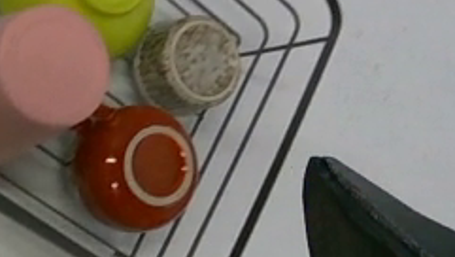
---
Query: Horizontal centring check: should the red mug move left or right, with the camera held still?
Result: right
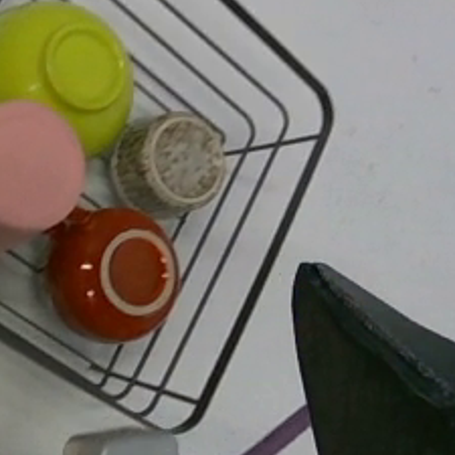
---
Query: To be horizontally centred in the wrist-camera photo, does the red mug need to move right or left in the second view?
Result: right
